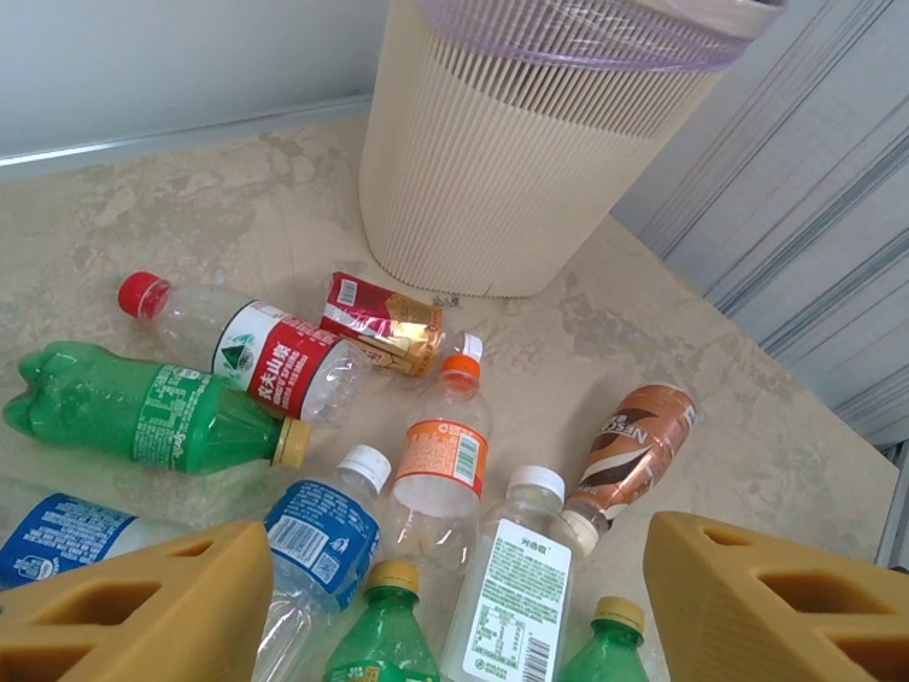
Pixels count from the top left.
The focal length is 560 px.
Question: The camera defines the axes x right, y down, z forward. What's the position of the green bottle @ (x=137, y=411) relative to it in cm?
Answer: [-17.1, 4.1, 30.2]

